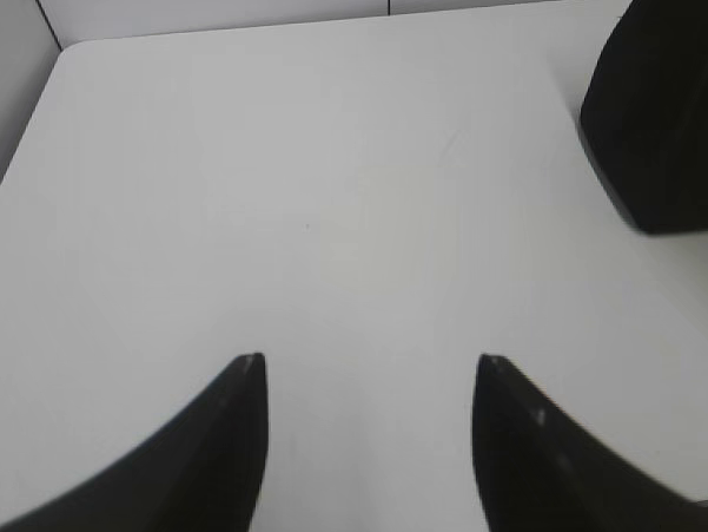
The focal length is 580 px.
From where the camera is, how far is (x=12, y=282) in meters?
0.437

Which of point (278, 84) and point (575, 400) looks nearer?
point (575, 400)

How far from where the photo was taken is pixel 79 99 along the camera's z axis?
585mm

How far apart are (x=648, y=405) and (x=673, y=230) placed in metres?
0.157

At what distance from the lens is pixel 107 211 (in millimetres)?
480

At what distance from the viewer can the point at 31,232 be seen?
46.9cm

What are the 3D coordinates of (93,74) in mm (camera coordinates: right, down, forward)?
(-275, -202, 613)

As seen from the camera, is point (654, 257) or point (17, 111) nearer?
point (654, 257)

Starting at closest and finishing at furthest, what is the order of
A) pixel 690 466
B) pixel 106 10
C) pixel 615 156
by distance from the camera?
pixel 690 466 < pixel 615 156 < pixel 106 10

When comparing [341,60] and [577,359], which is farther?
[341,60]

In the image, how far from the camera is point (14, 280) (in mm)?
438

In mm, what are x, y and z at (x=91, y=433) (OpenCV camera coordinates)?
(-159, 101, 359)

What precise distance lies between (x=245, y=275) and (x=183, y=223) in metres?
0.079

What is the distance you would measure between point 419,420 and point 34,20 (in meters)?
0.585

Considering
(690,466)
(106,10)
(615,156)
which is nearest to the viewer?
(690,466)

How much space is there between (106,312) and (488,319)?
268 millimetres

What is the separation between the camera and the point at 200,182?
0.499m

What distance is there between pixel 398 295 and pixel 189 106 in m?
0.306

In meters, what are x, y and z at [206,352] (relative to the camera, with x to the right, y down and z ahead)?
(-0.098, 0.057, 0.392)

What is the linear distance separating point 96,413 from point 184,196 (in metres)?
0.194

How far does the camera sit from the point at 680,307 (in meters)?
0.399

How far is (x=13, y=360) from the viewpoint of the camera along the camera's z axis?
1.291 feet

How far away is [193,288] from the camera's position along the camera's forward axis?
0.426 m
